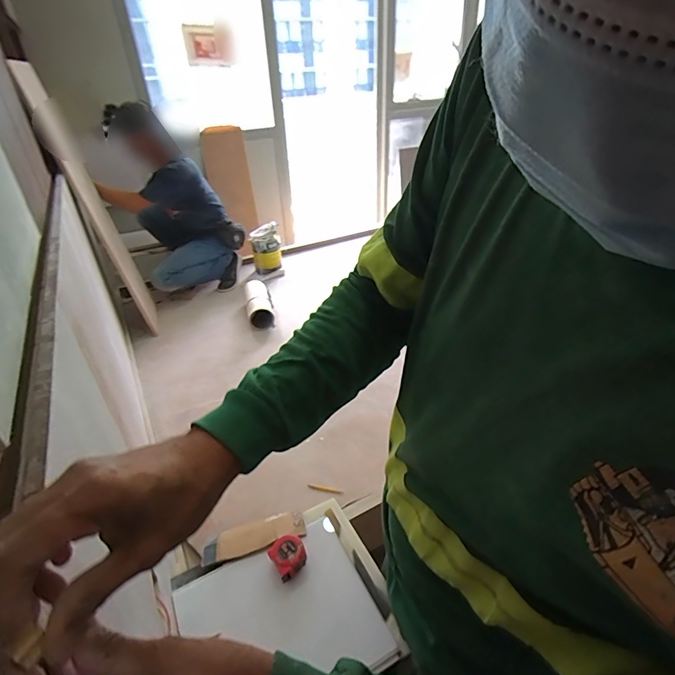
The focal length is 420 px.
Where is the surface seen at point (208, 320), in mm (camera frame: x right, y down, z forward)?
(-633, -82, 2042)

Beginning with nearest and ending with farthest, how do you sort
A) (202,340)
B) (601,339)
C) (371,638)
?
1. (601,339)
2. (371,638)
3. (202,340)

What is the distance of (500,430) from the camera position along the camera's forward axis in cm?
25.5

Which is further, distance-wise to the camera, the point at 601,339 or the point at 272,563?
the point at 272,563

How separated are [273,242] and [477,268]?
225.0 centimetres

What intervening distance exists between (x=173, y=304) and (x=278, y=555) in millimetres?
1735

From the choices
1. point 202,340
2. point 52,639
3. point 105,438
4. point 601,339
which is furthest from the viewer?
point 202,340

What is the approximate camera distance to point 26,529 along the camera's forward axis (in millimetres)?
228

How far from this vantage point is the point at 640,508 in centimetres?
18.4

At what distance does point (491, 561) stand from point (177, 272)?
2.166 metres

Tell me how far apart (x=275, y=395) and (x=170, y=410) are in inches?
51.70

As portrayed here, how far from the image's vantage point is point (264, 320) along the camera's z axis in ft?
6.394

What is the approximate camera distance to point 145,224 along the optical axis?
8.030 ft

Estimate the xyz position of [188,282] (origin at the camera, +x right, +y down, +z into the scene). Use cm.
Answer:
(-80.2, -29.5, 224.2)

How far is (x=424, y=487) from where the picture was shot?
34.6 centimetres

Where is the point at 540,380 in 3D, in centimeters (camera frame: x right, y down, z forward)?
(11.2, 2.4, 22.9)

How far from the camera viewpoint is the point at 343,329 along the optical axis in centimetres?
40.4

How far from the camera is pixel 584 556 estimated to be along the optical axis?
201 millimetres

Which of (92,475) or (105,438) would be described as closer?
(92,475)

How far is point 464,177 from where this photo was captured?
0.919 ft

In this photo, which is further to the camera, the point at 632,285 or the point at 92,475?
the point at 92,475

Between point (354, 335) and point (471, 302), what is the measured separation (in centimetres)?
14.8

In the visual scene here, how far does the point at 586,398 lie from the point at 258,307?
1.831 meters
